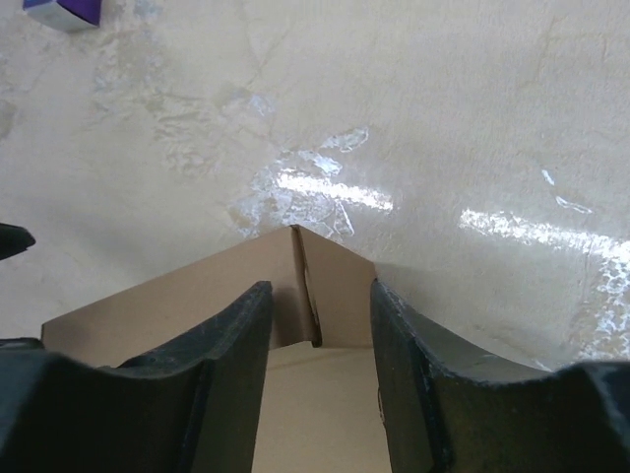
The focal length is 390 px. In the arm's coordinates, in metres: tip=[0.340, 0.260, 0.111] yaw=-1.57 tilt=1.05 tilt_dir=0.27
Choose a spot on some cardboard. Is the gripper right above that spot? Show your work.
Cardboard: at (320, 280)
Spot straight below the gripper: (327, 289)
Error right in the picture ≈ -0.005 m
Error up in the picture ≈ 0.004 m
Picture right, in the arm's axes = (cos(yaw), sin(yaw)) = (cos(-1.57), sin(-1.57)) = (0.001, -1.000)
Picture up, in the arm's axes = (-sin(yaw), cos(yaw)) = (1.000, 0.001)
Move = error right · picture right + error up · picture up = -0.005 · (0.001, -1.000) + 0.004 · (1.000, 0.001) = (0.004, 0.005) m
Goal = tip + move = (0.340, 0.260) + (0.004, 0.005) = (0.344, 0.265) m
Length of the move = √(0.004² + 0.005²) = 0.006 m
Lined up (within 0.02 m)? 0.006 < 0.02, so yes
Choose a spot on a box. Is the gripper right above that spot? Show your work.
Box: at (64, 15)
Spot straight below the gripper: (327, 289)
Error right in the picture ≈ -0.273 m
Error up in the picture ≈ 0.239 m
Picture right, in the arm's axes = (cos(yaw), sin(yaw)) = (cos(-1.57), sin(-1.57)) = (0.001, -1.000)
Picture up, in the arm's axes = (-sin(yaw), cos(yaw)) = (1.000, 0.001)
Move = error right · picture right + error up · picture up = -0.273 · (0.001, -1.000) + 0.239 · (1.000, 0.001) = (0.239, 0.273) m
Goal = tip + move = (0.340, 0.260) + (0.239, 0.273) = (0.579, 0.533) m
Length of the move = √(0.239² + 0.273²) = 0.363 m
Lined up (within 0.02 m)? 0.363 ≥ 0.02, so no
